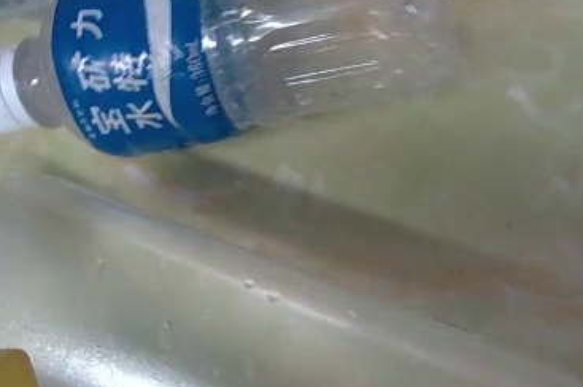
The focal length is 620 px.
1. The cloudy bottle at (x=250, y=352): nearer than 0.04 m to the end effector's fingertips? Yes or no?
No
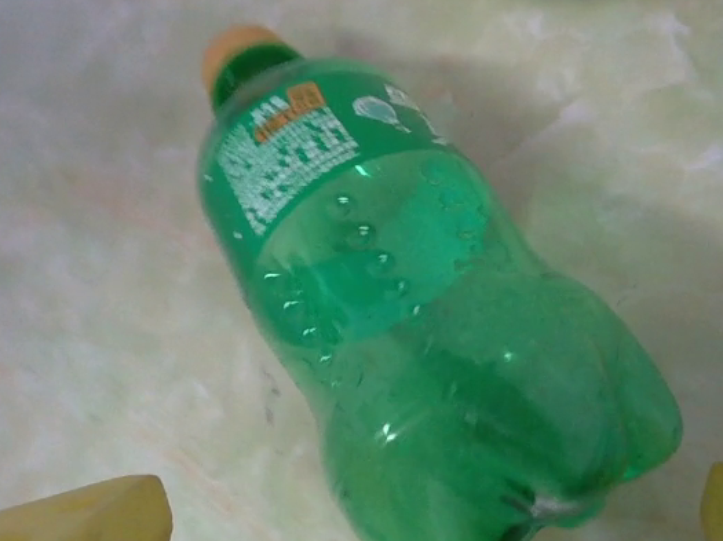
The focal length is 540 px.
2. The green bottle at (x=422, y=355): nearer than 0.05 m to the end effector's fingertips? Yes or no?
Yes
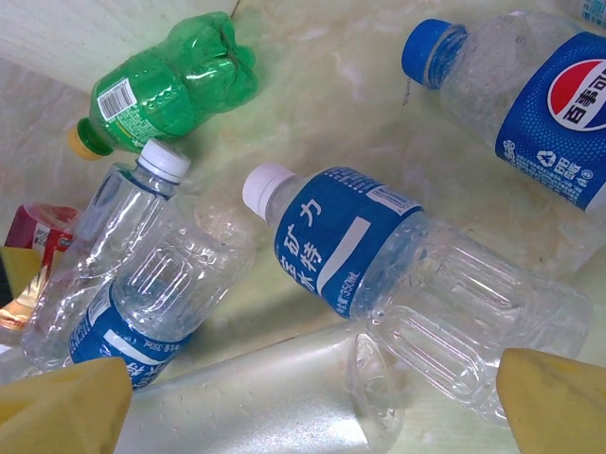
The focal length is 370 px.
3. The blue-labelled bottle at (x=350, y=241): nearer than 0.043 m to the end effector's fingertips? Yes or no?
No
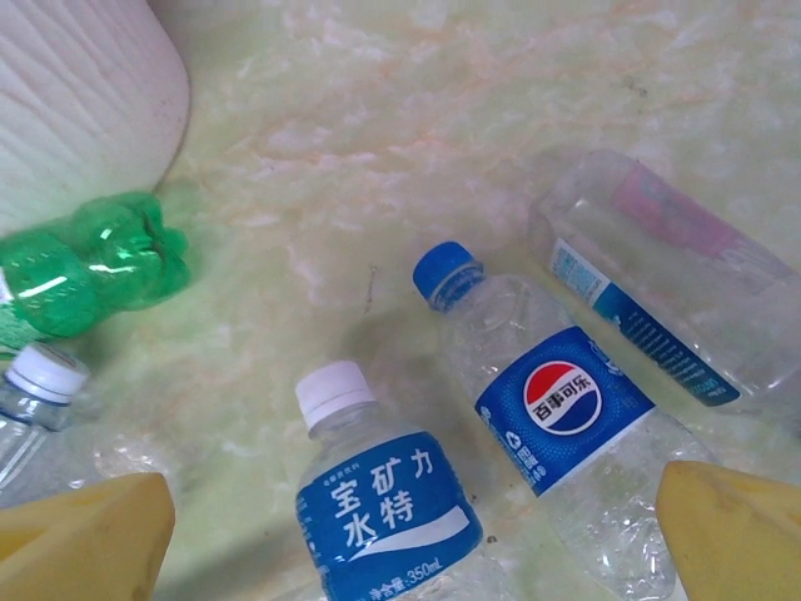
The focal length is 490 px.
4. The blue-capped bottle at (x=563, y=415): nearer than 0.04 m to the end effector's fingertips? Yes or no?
No
